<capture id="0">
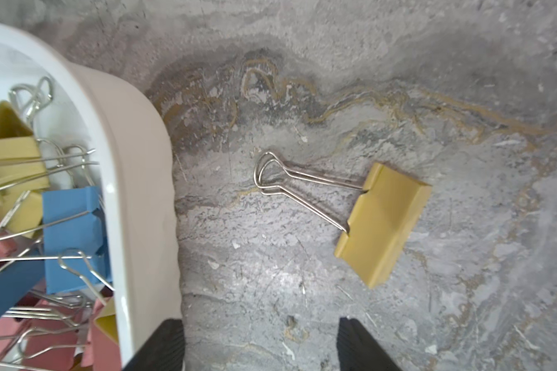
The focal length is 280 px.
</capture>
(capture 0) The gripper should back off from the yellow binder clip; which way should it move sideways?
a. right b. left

b

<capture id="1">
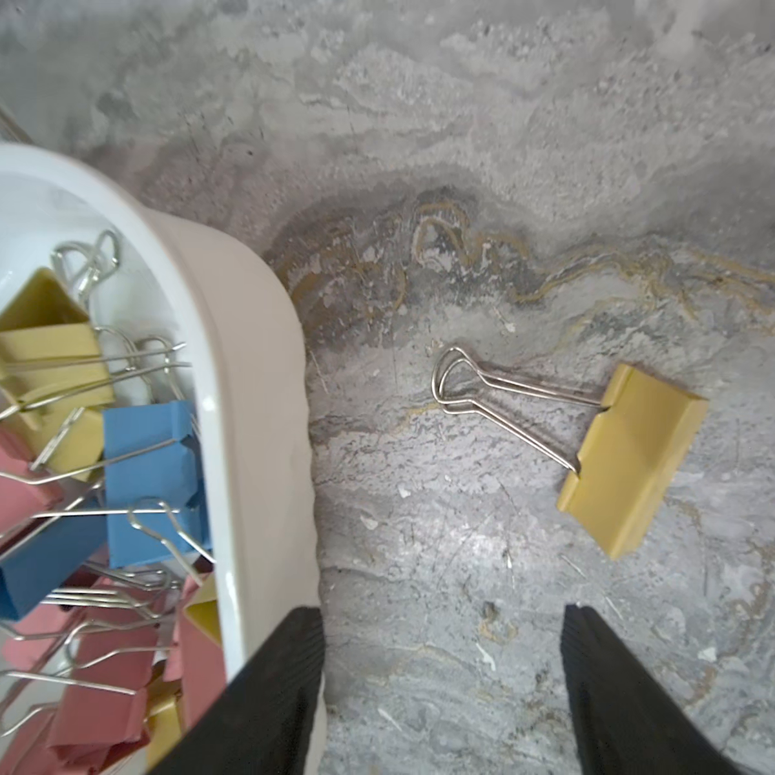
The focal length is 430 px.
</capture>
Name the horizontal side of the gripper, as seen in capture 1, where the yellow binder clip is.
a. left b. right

b

